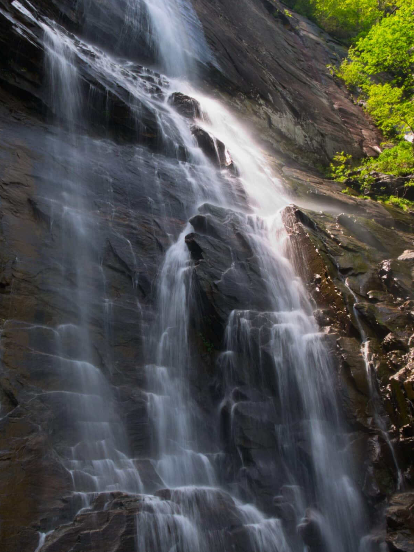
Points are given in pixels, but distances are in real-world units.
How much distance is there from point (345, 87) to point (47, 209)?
2254cm

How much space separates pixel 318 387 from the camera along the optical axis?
342 inches

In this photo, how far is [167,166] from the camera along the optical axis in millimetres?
11958

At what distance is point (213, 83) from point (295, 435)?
1420cm

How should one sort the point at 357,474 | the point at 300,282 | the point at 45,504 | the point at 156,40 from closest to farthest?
the point at 45,504
the point at 357,474
the point at 300,282
the point at 156,40

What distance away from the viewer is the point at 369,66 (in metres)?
20.8

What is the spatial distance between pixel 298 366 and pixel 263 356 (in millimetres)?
639

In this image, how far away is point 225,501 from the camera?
6.80 m

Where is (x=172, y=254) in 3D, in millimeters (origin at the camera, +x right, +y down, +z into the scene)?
(-697, -420, 9763)

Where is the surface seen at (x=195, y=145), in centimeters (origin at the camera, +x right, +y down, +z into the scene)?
(-33, -355, 1343)

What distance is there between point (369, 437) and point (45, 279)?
584 cm

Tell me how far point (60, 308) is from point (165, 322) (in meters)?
1.97

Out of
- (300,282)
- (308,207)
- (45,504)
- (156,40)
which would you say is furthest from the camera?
(156,40)

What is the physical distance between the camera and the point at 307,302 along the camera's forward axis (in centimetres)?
1017

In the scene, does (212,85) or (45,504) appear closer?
(45,504)

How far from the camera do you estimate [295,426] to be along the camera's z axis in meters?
8.28

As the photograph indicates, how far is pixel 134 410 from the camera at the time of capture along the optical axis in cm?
738

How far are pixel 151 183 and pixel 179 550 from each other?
751cm

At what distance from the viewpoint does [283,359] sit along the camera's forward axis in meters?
8.80

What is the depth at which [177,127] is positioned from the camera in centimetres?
1336

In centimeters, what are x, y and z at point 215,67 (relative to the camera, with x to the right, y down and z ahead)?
(29, -793, 1890)

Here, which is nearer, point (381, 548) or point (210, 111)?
point (381, 548)

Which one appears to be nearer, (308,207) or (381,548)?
(381,548)
